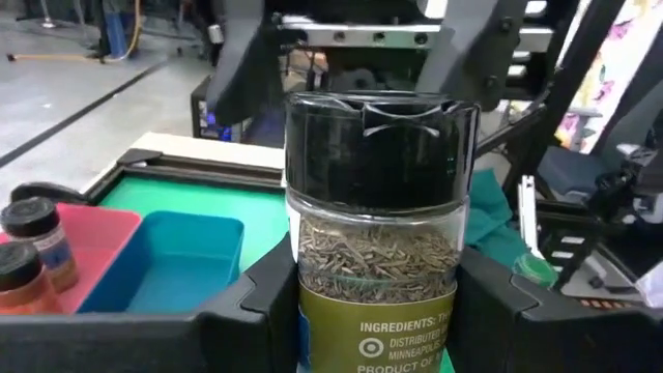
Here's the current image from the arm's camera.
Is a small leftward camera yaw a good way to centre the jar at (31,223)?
yes
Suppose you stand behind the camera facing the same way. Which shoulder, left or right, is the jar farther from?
right
